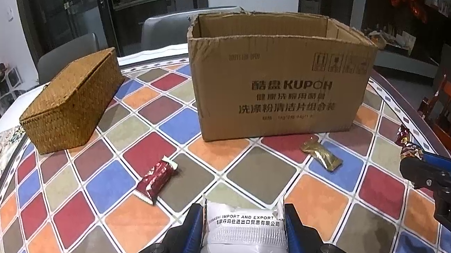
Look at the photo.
If a torch held at the camera lights two identical objects, which ends up lit more strongly, the white snack packet at (244, 242) or the red snack bar?
the white snack packet

If you traced a finger across the picture starting from its right side, would it hit the gold sachet at (321, 156) after the white snack packet at (244, 242)?
no

To swap the gold sachet at (321, 156) and the red snack bar, which way should someone at the camera slide the gold sachet at (321, 156), left or right?
left

For someone facing the lens head-on, which arm, right or left, would have to reach across their body to touch the red snack bar?
left

If a depth map placed the red snack bar at the distance where the white snack packet at (244, 242) really is, would the mapped distance for the red snack bar be too low or too high?
too low

If the camera were level and pointing due north, would the woven basket at (74, 103) be toward the east or west?
west

